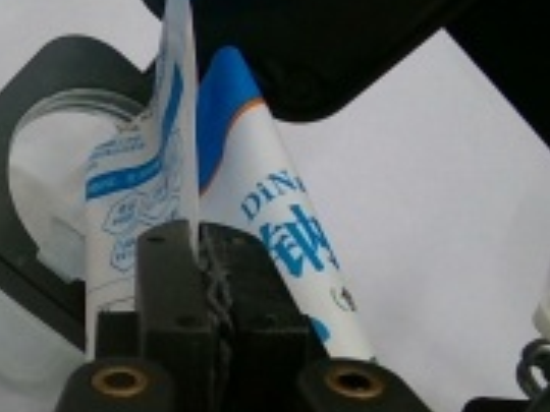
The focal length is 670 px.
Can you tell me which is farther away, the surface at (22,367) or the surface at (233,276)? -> The surface at (22,367) is further away.
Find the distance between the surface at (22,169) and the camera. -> Estimated at 16.2 cm.
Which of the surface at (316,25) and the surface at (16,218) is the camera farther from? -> The surface at (316,25) is further away.
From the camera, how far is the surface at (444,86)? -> Close to 45.1 cm.
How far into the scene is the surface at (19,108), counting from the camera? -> Roughly 16.0 cm from the viewpoint.
